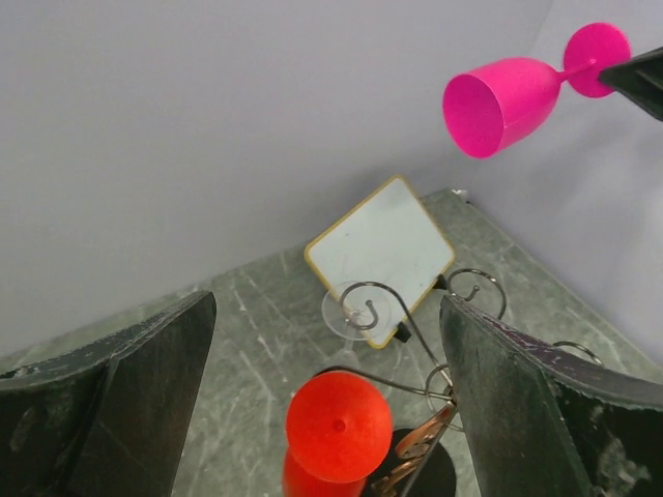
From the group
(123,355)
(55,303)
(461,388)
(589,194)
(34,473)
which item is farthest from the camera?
(589,194)

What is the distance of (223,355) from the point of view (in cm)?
66.6

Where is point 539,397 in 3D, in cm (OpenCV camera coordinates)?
(4.0, 2.8, 7.7)

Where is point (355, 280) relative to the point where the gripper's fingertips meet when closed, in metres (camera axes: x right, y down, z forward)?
(0.041, 0.030, 0.537)

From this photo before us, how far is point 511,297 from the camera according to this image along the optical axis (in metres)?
0.81

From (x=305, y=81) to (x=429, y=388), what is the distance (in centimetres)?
52.3

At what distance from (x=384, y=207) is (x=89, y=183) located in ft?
1.58

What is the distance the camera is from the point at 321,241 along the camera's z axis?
669 millimetres

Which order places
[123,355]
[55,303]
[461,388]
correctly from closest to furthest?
[123,355] → [461,388] → [55,303]

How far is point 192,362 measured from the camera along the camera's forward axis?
0.12 m

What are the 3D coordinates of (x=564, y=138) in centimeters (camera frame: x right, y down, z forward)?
(45.6, -22.1, 78.5)

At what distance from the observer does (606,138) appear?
2.364 ft

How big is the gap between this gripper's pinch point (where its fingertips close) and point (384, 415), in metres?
0.18

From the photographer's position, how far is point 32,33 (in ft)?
1.27

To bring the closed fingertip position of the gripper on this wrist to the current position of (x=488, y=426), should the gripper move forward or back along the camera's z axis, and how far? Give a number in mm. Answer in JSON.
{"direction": "back", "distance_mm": 47}

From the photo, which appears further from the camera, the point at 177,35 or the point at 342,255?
the point at 342,255

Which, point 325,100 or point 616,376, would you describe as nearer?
point 616,376

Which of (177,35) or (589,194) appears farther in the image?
(589,194)

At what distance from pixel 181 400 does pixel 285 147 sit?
575 mm

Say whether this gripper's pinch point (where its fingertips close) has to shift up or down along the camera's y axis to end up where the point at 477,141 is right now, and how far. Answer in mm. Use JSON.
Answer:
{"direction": "up", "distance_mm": 127}

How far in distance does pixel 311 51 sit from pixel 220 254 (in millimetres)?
379

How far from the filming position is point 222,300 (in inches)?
29.39

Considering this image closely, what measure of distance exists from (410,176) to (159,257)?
0.55 metres

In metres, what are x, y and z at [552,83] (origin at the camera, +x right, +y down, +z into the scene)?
(0.206, -0.156, 0.372)

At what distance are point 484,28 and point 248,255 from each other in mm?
586

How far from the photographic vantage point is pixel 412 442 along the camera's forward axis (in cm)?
36.8

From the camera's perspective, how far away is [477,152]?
40.2 centimetres
